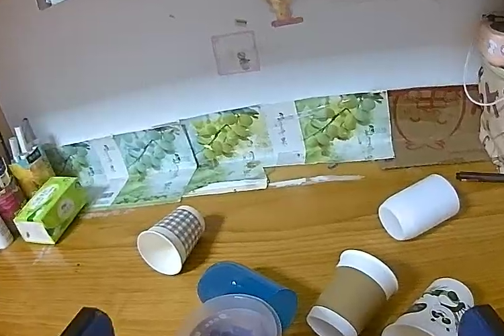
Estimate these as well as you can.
Question: If you were aiming the camera, would you swing it left or right to put the brown-sleeved cup at (351, 297) dead centre?
Answer: right

Question: After rotating the image 180 degrees, does the checkered paper cup at (172, 238) appear to the left of the white cup at (418, 215)?
Answer: no

Question: If you extend the line from the brown-sleeved cup at (351, 297) through the checkered paper cup at (172, 238) beyond the checkered paper cup at (172, 238), does it keep heading right or left horizontally?
Answer: left

Question: Suppose the picture is shown in a mirror. Does the white cup at (418, 215) then appear on the right?
Answer: no

